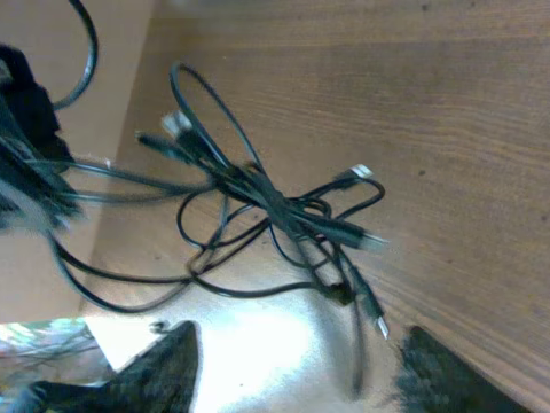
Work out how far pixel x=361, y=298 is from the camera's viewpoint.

37.4cm

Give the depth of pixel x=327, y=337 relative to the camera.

40.0cm

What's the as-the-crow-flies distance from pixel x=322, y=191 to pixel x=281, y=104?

15.0cm

